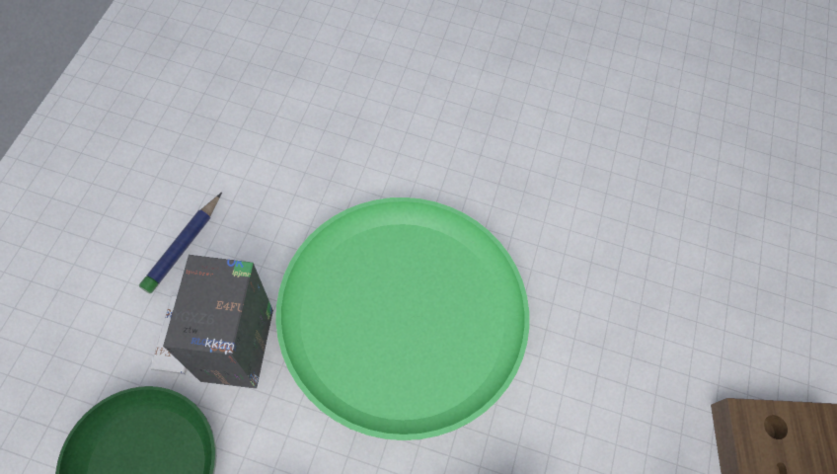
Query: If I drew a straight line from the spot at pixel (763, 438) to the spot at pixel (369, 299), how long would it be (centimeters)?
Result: ~26.9cm
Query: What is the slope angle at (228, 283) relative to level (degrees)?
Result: ~0°
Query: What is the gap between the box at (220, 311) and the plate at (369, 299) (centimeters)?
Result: ~0.5cm
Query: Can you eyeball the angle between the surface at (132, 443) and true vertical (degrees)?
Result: ~90°
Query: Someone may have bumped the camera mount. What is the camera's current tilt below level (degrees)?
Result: ~65°
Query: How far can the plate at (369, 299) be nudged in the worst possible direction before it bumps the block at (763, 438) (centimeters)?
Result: ~13.2cm
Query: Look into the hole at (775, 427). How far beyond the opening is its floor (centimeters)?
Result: ~1.5cm
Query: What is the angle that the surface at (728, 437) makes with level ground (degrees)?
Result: ~89°
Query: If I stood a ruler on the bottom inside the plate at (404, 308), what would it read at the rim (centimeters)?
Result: ~1.5cm
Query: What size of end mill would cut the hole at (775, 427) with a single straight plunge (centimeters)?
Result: ~1.5cm
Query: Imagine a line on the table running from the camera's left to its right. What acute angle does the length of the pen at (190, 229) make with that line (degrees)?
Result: ~61°
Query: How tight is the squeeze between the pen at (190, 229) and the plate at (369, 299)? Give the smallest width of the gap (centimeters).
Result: ~7.4cm
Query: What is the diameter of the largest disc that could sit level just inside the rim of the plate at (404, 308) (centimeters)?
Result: ~16.3cm
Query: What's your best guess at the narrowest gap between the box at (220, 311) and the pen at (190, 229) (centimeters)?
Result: ~4.3cm
